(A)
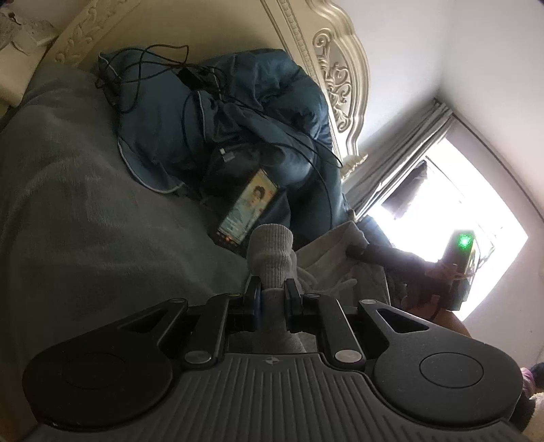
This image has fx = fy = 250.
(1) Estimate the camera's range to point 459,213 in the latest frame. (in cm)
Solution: Roughly 231.7 centimeters.
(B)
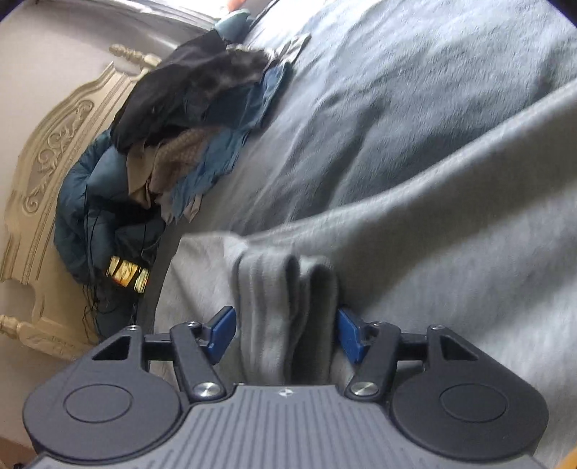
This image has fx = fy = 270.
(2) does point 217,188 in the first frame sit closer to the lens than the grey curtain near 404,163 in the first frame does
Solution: Yes.
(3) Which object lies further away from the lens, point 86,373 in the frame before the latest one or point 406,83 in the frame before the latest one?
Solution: Point 406,83 in the frame before the latest one.
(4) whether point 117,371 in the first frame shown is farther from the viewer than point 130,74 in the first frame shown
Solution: No.
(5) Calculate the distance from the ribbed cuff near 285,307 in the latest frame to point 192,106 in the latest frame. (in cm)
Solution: Roughly 50.8 centimeters.
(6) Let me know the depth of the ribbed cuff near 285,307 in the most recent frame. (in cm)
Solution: Roughly 12.3 centimeters.
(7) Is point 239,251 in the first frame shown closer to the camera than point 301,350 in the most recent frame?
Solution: No.
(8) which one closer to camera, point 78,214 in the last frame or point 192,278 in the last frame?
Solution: Point 192,278 in the last frame.
